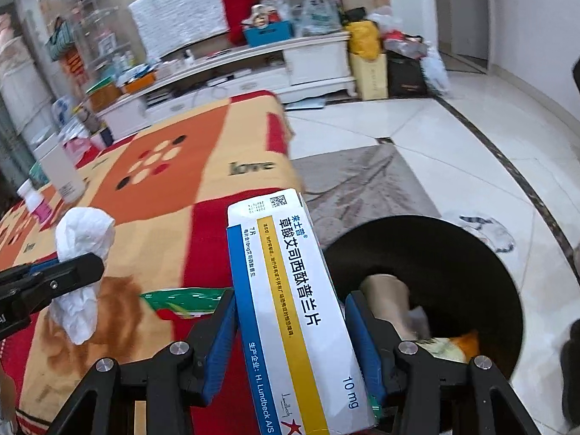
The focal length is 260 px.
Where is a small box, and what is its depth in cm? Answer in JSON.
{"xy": [308, 390], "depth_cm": 8.5}
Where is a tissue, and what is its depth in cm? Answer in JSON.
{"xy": [86, 229], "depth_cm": 13.7}
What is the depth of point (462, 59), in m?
2.30
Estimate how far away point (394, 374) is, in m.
0.07
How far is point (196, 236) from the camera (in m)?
0.26
